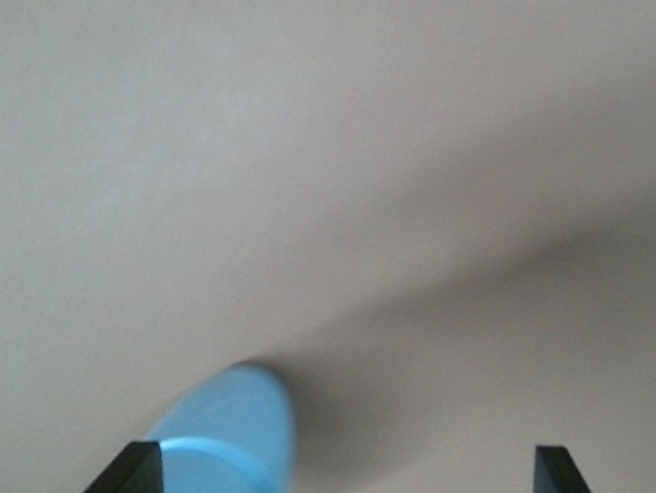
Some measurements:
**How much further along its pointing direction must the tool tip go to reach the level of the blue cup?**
Roughly 4.5 in ahead of the tips.

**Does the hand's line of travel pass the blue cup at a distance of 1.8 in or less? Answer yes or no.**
no

